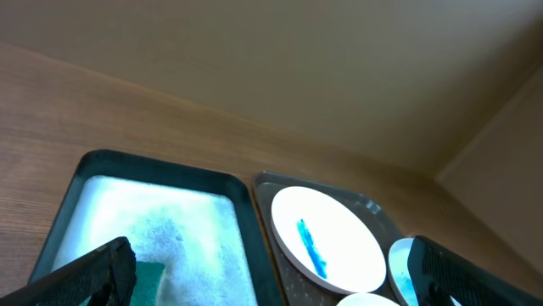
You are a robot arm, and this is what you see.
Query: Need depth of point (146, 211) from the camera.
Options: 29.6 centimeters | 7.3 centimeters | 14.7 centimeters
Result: 29.6 centimeters
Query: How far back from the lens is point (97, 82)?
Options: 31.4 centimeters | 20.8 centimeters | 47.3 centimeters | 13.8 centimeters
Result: 47.3 centimeters
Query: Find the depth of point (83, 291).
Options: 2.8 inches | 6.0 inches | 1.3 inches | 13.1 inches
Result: 2.8 inches
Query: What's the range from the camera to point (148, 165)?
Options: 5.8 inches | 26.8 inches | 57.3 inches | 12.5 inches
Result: 12.5 inches
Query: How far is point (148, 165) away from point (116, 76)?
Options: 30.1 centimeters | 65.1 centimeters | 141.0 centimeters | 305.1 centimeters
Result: 30.1 centimeters
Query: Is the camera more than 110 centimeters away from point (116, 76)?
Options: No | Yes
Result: No
